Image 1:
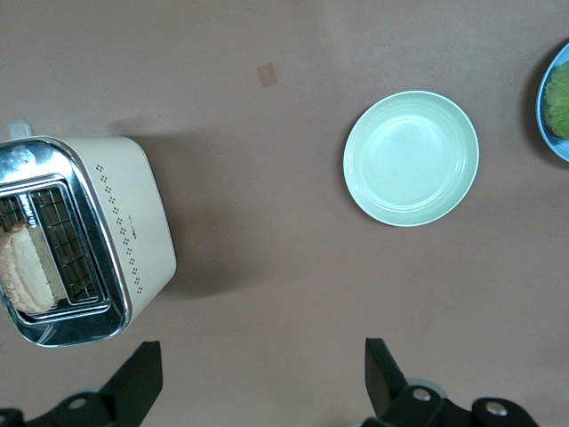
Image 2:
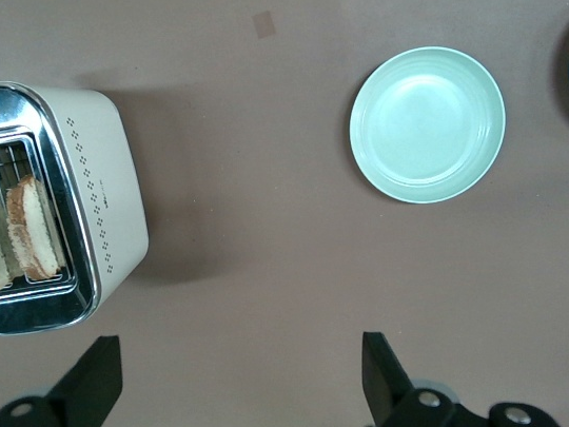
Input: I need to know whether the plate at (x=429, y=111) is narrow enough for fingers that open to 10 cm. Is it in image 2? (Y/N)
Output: N
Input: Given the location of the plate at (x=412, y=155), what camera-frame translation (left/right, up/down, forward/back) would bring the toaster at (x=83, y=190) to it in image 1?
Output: 41.2 cm to the right, 6.5 cm up and 14.6 cm forward
